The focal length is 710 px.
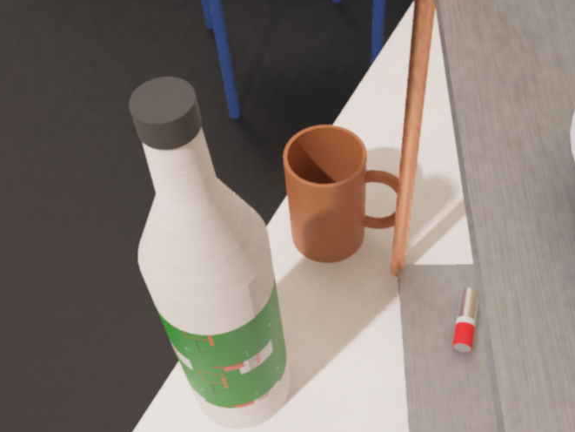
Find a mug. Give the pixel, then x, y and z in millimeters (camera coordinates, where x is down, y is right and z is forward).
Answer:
(335, 205), at (-8, 37, 554)

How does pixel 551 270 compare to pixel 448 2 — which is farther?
pixel 448 2

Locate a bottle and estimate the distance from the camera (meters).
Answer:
(208, 266), 0.374 meters

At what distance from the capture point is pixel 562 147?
278mm

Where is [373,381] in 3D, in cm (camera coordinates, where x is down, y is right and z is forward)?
(12.7, 6.6, 54.9)

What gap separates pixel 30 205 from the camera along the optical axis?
1711 mm

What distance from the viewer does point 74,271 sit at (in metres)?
1.585

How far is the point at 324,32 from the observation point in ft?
6.638

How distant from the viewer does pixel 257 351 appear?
0.450 m

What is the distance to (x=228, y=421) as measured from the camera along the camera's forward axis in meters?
0.522

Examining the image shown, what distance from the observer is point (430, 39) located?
1.334 feet

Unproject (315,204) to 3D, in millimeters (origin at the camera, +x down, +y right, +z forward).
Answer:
(-9, 22, 553)

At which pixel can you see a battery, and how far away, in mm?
(465, 320), 549 mm

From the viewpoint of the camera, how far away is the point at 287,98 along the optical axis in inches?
73.68

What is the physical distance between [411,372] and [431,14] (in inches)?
10.75

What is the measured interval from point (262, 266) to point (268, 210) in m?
1.257

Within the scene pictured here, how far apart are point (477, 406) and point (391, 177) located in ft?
0.595

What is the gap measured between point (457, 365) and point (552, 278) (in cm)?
31.4
